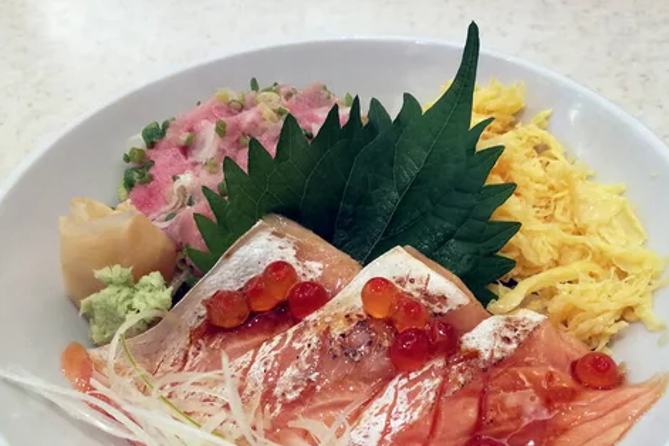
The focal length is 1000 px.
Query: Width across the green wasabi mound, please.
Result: I'd say 0.018 m.
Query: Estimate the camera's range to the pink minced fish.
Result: It's about 0.231 m away.
